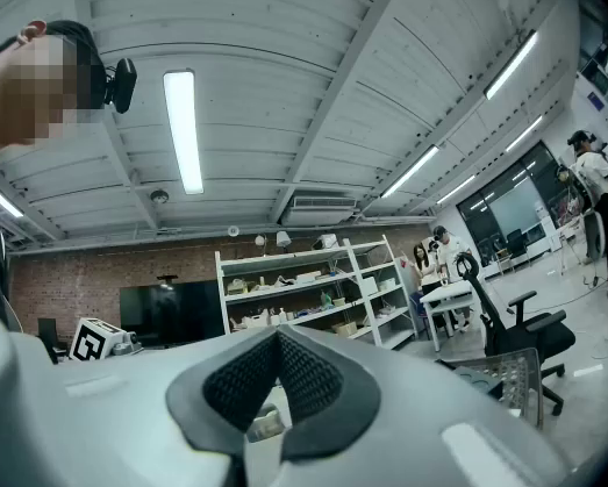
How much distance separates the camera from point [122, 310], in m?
approximately 1.297 meters
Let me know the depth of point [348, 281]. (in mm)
approximately 3174 millimeters
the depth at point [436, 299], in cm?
approximately 196.5 centimeters
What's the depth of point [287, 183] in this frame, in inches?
approximately 89.2 inches
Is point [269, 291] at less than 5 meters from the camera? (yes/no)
yes
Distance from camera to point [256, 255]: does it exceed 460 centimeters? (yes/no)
no
